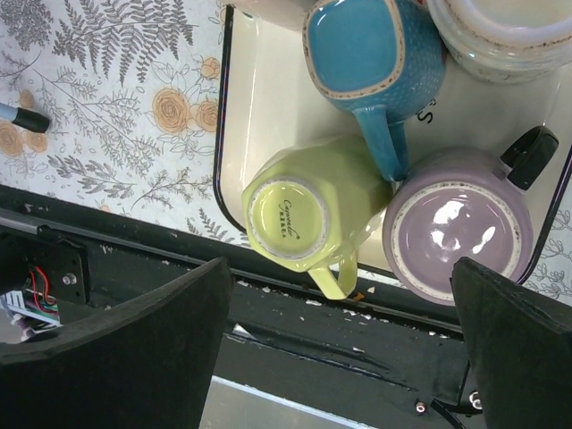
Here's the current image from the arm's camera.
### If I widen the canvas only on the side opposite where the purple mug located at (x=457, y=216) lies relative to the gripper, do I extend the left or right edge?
left

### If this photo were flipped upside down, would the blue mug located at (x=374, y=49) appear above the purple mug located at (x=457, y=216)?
no

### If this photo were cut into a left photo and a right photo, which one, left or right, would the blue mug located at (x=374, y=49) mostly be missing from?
left

